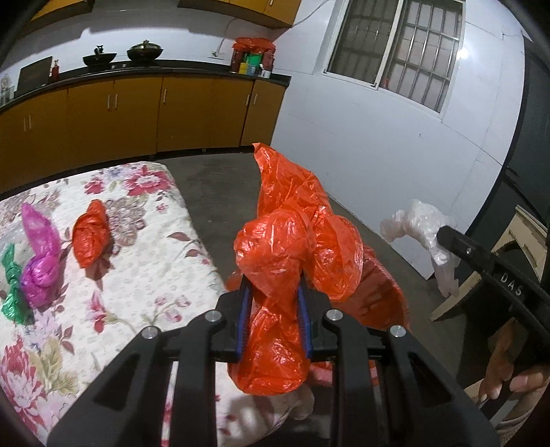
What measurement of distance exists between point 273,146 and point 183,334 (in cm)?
220.8

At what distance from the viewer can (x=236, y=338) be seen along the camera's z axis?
0.07 m

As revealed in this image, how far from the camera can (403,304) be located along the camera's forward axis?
292mm

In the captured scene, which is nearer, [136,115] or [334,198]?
[136,115]

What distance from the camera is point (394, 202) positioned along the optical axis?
127.5 cm

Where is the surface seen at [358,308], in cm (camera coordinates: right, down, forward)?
(17.4, 17.5, 38.7)

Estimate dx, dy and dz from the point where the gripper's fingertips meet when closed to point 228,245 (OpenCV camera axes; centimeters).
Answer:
(-22.2, 6.9, 88.4)

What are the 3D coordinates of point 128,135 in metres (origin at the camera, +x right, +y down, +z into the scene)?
(-1.091, -0.670, 1.206)

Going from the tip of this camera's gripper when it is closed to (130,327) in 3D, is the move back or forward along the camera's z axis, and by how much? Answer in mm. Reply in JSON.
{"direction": "forward", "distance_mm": 38}

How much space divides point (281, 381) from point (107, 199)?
0.41 m

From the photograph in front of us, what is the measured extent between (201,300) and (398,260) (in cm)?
141.3

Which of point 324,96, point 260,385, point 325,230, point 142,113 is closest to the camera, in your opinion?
point 260,385

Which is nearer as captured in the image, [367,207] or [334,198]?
[367,207]

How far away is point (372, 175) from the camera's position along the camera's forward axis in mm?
1369

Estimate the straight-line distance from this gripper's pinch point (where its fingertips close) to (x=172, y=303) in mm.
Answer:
152

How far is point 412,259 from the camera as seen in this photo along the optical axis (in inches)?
48.56

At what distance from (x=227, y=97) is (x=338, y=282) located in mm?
1838

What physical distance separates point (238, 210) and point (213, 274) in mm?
1016

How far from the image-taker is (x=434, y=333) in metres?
0.80

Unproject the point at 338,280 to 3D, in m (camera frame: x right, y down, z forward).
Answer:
(0.037, 0.032, 0.114)

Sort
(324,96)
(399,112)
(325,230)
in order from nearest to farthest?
(325,230) < (399,112) < (324,96)

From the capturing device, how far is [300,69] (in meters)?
1.58

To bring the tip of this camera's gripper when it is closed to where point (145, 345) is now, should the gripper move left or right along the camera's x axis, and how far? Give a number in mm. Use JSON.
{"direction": "left", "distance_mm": 45}

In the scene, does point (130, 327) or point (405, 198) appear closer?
point (130, 327)

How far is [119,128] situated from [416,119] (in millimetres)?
2054

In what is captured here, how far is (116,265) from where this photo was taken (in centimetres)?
22.1

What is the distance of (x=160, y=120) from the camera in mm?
1307
